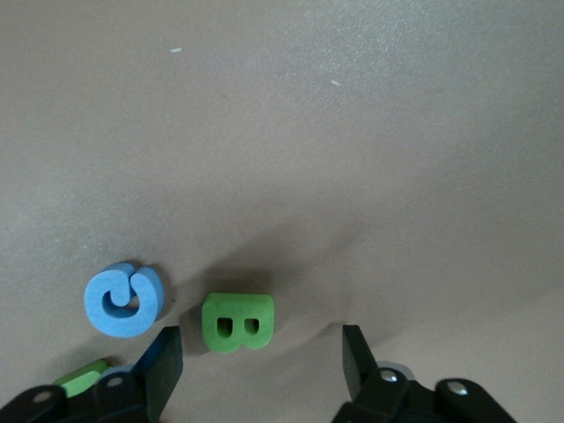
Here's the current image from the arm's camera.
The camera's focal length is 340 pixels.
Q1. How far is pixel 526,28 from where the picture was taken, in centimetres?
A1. 13.5 cm.

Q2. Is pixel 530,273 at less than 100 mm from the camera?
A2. No.

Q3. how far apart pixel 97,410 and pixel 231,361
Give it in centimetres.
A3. 7.0 cm.

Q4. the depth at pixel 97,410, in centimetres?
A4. 9.7 cm.

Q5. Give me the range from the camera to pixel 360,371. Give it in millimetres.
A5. 116 mm.

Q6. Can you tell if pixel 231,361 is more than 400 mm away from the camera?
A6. No.

